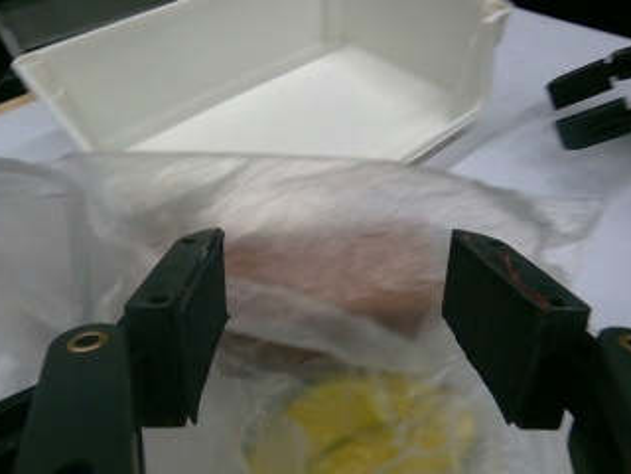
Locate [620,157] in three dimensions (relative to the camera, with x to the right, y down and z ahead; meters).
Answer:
(0.221, -0.058, 0.320)

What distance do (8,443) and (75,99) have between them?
31.5cm

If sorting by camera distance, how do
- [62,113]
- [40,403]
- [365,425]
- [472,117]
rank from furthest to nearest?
1. [472,117]
2. [62,113]
3. [365,425]
4. [40,403]

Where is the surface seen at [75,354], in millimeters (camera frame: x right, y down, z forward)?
(-37, 18, 64)

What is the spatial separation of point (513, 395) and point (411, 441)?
12.9cm

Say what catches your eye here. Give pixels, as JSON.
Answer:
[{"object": "crinkled clear plastic bag", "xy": [322, 245]}]

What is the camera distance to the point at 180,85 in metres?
0.36

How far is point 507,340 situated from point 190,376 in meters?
0.06

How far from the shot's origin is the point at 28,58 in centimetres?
27.8

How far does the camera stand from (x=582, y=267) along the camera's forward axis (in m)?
0.26

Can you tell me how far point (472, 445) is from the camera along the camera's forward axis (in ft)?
0.62

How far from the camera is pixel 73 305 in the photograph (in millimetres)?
245

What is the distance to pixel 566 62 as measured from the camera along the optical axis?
409 mm

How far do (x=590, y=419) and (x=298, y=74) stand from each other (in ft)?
1.27

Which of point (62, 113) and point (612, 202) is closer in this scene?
point (62, 113)

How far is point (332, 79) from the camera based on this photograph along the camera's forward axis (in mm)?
397

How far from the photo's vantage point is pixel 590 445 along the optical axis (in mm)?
66

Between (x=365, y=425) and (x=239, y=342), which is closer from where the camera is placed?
(x=365, y=425)
